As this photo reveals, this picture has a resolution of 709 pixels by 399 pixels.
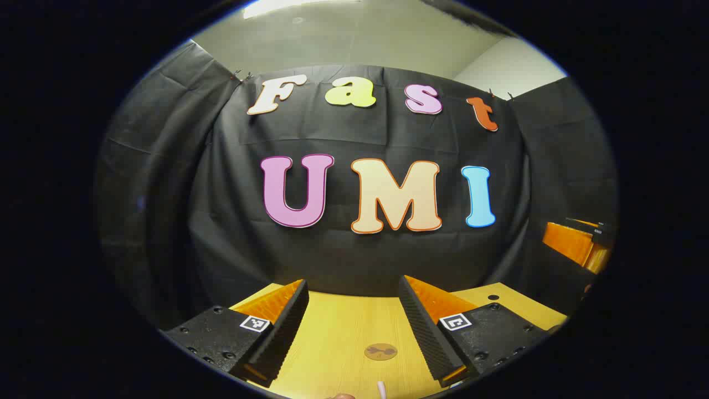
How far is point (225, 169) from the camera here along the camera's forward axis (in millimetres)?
629

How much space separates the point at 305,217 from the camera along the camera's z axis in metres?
0.630

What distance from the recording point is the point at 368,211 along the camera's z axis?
2.090ft

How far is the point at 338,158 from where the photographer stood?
655 mm

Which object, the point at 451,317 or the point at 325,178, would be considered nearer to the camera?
the point at 451,317

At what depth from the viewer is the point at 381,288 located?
25.19 inches

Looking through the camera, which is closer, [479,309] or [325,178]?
[479,309]

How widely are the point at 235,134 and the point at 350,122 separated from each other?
0.561 m

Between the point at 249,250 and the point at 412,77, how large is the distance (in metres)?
1.253

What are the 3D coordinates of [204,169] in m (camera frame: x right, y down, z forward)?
(-0.709, -0.177, 0.601)

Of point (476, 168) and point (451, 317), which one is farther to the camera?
point (476, 168)

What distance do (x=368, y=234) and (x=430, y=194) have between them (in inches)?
11.61

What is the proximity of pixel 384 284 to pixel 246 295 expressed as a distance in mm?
619

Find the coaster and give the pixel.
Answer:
(380, 350)

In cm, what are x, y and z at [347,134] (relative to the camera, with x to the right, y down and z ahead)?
(-2.8, -31.1, 66.3)

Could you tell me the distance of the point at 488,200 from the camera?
1.998ft

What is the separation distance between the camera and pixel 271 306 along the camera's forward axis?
8.6cm

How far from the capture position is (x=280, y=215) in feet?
2.072
